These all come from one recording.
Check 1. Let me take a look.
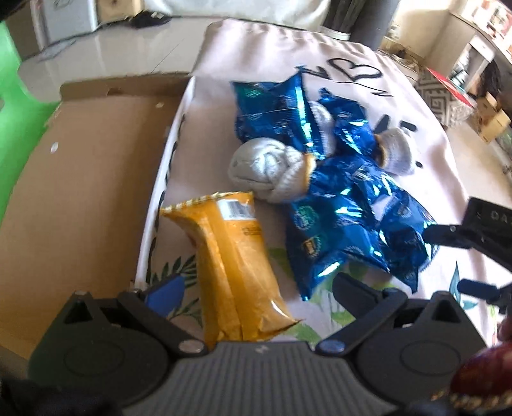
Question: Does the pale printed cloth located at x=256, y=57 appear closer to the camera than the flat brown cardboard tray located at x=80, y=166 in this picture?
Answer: No.

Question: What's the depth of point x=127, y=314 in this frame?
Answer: Approximately 0.074 metres.

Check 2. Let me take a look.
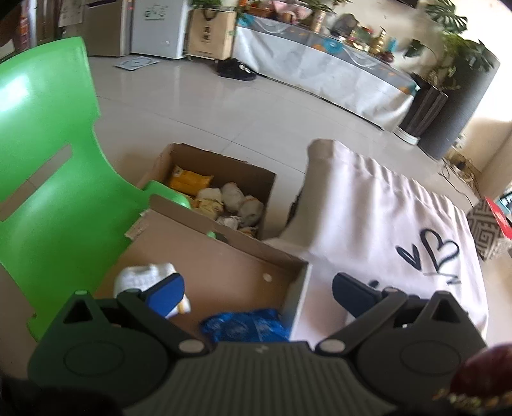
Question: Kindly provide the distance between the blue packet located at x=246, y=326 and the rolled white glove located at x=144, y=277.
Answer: Approximately 0.106 metres.

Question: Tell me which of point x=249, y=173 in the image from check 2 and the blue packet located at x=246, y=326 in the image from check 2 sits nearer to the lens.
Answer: The blue packet located at x=246, y=326 in the image from check 2.

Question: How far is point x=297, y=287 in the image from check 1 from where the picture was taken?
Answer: Approximately 0.199 metres.

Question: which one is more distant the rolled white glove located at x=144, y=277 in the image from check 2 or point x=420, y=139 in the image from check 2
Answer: Point x=420, y=139 in the image from check 2.

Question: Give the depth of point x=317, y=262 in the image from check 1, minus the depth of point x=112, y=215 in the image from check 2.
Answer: -0.126 metres.

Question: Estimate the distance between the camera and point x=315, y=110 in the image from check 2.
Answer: Approximately 1.258 metres.

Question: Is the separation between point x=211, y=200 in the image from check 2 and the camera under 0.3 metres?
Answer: No.

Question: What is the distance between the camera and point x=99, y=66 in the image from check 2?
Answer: Approximately 1.208 metres.

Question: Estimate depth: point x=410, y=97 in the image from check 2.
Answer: Approximately 1.096 metres.

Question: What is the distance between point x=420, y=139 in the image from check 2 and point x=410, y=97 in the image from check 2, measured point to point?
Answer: Approximately 0.396 metres.

